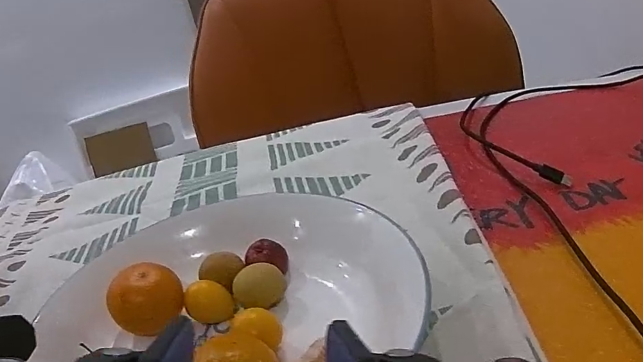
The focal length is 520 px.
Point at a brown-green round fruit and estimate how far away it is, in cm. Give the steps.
Location: (260, 284)
Opposite edges: (233, 285), (286, 285)
Span in the image = 286 - 233 = 53 px
Real span: about 2.9 cm
Distance from the camera = focal length * real span / span in the image = 520 * 2.9 / 53 = 28.5 cm
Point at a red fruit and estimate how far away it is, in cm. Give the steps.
Location: (263, 250)
Opposite edges: (247, 249), (288, 259)
Span in the image = sqrt((288 - 247)^2 + (259 - 249)^2) = 42 px
Real span: about 2.4 cm
Distance from the camera = focal length * real span / span in the image = 520 * 2.4 / 42 = 29.7 cm
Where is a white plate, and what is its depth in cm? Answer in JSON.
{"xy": [355, 268], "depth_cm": 26.8}
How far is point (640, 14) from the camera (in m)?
0.68
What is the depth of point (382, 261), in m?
0.25
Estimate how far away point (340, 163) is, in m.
0.42
